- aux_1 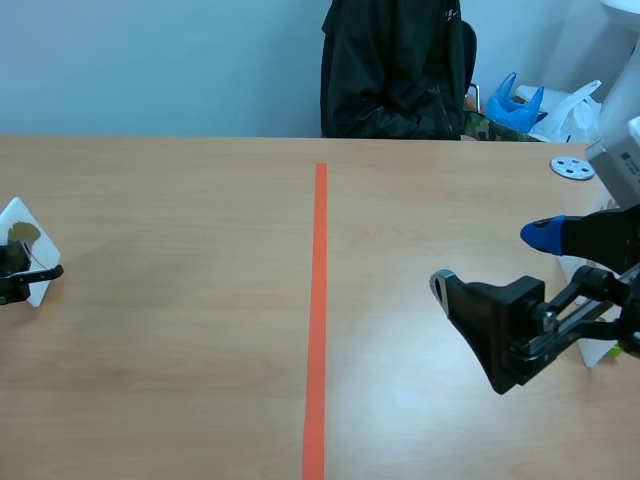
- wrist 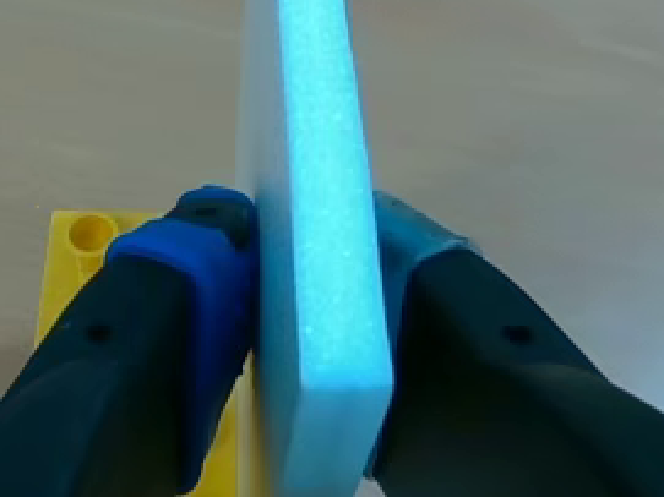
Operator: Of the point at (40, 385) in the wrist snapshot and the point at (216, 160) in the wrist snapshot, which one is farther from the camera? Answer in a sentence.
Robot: Comparing the point at (40, 385) in the wrist snapshot and the point at (216, 160) in the wrist snapshot, the more distant object is the point at (216, 160) in the wrist snapshot.
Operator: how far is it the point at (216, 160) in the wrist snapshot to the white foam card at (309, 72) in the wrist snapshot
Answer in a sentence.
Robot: Taking depth into account, the point at (216, 160) in the wrist snapshot and the white foam card at (309, 72) in the wrist snapshot are 123 mm apart.
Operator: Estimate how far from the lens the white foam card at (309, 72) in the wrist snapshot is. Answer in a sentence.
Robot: The z-distance from the camera to the white foam card at (309, 72) in the wrist snapshot is 93 mm.
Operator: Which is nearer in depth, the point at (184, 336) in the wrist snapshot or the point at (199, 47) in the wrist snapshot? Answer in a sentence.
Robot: Looking at the point at (184, 336) in the wrist snapshot and the point at (199, 47) in the wrist snapshot, what sits nearer the lens is the point at (184, 336) in the wrist snapshot.
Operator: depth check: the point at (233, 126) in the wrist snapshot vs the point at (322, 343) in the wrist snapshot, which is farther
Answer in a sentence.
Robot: Between the point at (322, 343) in the wrist snapshot and the point at (233, 126) in the wrist snapshot, the one that lies farther from the camera is the point at (233, 126) in the wrist snapshot.
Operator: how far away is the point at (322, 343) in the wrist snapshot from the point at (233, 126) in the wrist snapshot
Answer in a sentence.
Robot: The vector from the point at (233, 126) in the wrist snapshot to the point at (322, 343) in the wrist snapshot has a length of 147 mm.
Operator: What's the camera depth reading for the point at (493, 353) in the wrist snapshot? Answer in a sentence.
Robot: By my estimate, the point at (493, 353) in the wrist snapshot is 89 mm from the camera.
